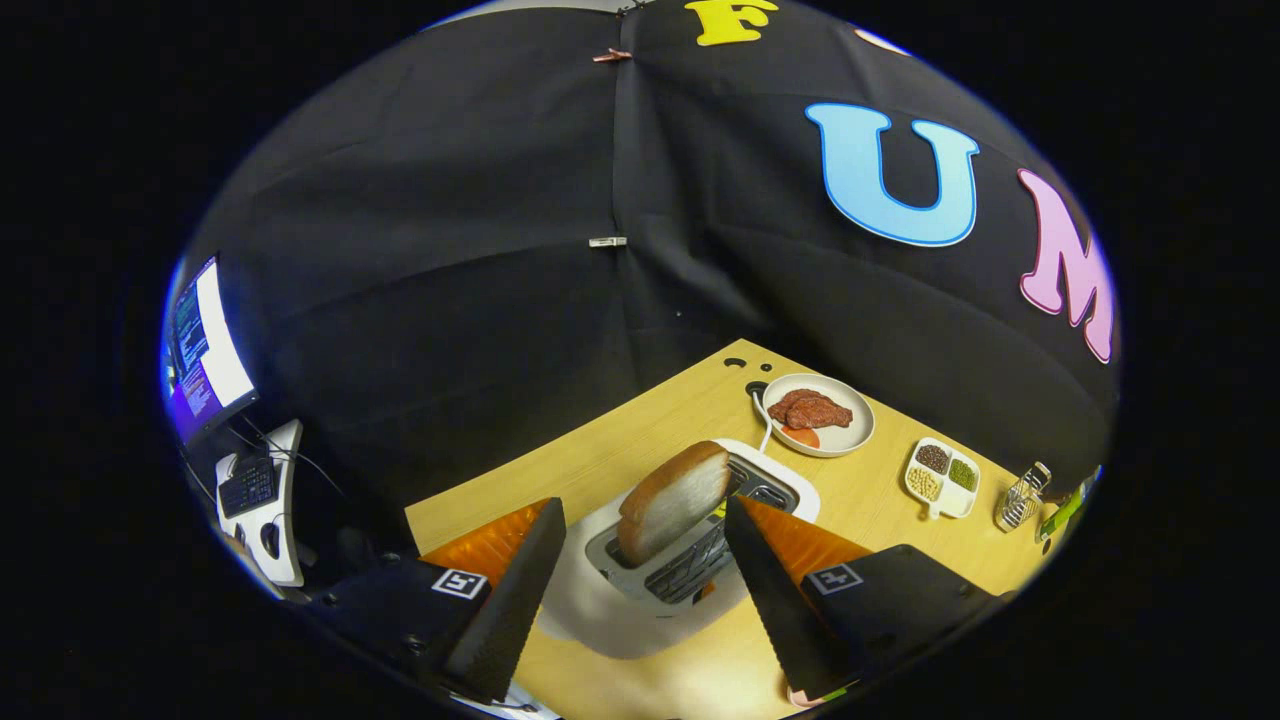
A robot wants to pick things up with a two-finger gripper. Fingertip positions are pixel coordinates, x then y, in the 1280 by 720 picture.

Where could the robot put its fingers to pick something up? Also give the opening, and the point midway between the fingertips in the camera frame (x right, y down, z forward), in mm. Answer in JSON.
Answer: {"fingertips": [[628, 478], [721, 516]], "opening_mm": 68, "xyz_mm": [15, 89, 193]}

